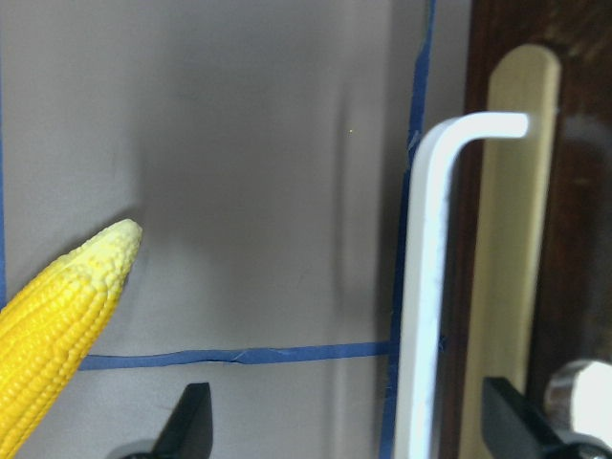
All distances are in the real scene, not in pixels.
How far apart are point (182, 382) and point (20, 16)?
0.22m

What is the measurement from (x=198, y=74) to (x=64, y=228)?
11.5 centimetres

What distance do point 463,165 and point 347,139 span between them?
4.99 inches

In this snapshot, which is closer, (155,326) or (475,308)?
(475,308)

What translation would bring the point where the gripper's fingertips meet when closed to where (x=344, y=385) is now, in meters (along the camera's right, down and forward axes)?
(0.013, 0.050, 0.149)

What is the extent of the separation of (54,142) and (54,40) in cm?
5.3

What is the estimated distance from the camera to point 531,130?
145mm

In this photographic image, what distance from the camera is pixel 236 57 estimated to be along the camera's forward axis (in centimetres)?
25.8

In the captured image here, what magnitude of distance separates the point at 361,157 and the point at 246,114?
7.9 cm

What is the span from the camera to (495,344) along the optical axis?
0.16 metres

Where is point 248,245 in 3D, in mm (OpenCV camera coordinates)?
(-38, 9, 277)

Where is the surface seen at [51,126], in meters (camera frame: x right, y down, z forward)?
(-0.138, -0.056, 0.238)

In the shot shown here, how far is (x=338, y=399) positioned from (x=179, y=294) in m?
0.13

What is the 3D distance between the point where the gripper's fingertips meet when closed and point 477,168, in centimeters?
9.6

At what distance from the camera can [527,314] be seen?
0.15 metres

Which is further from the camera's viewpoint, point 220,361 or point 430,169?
point 220,361

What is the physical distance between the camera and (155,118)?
9.90 inches

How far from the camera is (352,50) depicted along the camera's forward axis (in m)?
0.28

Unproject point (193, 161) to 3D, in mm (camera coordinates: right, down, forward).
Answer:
(-67, -41, 261)

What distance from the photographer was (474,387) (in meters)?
0.17

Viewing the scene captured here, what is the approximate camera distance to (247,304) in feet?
0.93

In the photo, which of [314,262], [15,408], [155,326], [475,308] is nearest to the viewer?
[475,308]

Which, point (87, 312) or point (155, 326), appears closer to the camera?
point (87, 312)

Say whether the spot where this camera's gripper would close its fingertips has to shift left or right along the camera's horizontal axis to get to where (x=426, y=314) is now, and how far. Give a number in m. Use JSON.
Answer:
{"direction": "right", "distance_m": 0.026}

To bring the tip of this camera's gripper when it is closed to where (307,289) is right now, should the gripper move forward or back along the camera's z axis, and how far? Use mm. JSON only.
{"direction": "forward", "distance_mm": 131}

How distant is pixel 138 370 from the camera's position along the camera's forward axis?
270 millimetres

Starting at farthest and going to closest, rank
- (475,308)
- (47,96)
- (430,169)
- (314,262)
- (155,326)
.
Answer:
1. (314,262)
2. (155,326)
3. (47,96)
4. (475,308)
5. (430,169)
